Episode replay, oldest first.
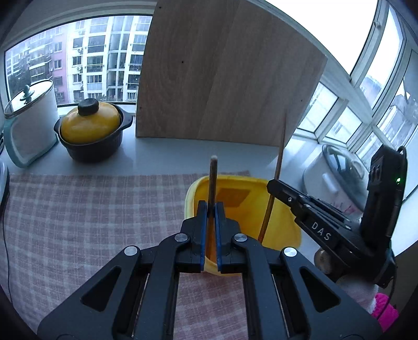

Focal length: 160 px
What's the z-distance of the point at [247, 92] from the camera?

Depth: 37.7 cm.

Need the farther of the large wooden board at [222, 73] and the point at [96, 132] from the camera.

The large wooden board at [222, 73], it's more distant.

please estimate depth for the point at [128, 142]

Around 35.0 cm.

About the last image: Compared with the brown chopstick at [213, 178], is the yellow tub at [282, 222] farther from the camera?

Yes

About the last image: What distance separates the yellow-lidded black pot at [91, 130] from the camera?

Somewhere near 23.0 cm.

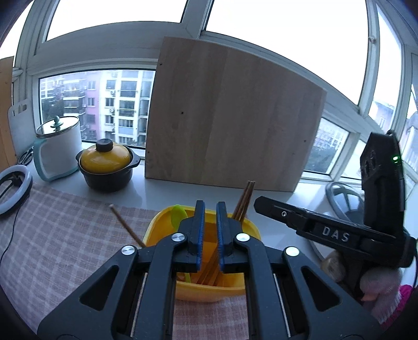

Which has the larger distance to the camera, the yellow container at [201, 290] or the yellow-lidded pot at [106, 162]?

The yellow-lidded pot lies farther out.

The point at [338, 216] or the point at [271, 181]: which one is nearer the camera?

Closer: the point at [338, 216]

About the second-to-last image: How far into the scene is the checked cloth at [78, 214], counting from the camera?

I'd say 20.2 cm.

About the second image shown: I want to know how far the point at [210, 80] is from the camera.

The depth is 34.9 cm.

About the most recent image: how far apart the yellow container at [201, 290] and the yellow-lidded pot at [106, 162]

Looks like 32.7 cm.

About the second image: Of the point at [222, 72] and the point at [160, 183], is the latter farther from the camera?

Yes

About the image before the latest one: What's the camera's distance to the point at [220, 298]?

Around 19.1 cm.

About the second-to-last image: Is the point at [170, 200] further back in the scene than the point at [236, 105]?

No

